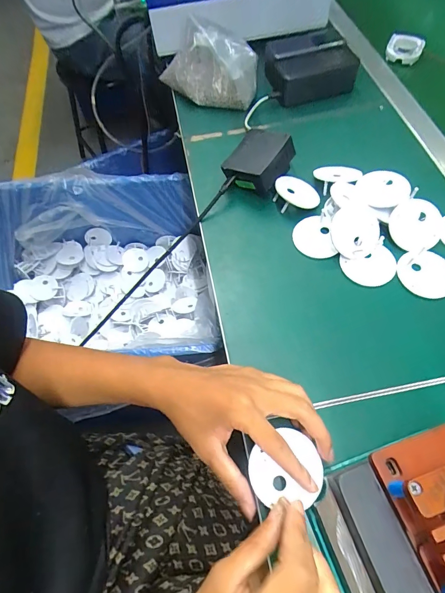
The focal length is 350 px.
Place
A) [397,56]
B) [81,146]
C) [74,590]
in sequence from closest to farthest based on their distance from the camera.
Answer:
[74,590]
[397,56]
[81,146]

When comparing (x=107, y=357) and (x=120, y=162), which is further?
(x=120, y=162)

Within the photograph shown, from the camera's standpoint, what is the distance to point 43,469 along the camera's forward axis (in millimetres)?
318

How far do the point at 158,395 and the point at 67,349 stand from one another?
0.122 meters

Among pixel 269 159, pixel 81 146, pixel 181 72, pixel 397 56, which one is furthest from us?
pixel 81 146

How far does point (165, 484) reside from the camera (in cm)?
45.3

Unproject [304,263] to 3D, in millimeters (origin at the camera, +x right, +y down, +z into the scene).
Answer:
(100, -40, 423)

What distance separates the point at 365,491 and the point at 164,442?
0.354 m

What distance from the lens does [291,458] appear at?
0.283 metres

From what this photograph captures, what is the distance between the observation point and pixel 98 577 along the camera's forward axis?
36.9cm

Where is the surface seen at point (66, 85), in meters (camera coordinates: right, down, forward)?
(-0.479, -0.648, 1.072)

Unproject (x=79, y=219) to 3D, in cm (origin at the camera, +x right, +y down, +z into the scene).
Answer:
(-30.5, -16.3, 74.7)

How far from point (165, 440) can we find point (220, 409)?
0.300 m

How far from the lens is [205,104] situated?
54.5 cm

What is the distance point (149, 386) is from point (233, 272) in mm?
168

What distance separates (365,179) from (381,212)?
5.5 centimetres

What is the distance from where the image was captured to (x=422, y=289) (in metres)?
0.394

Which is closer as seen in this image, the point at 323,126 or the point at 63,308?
the point at 323,126

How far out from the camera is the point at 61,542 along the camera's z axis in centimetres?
33.1

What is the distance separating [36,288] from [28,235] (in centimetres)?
12.2

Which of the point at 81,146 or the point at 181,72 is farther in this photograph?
the point at 81,146

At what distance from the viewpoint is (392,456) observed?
0.837ft

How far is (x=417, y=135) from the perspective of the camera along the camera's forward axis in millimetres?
550
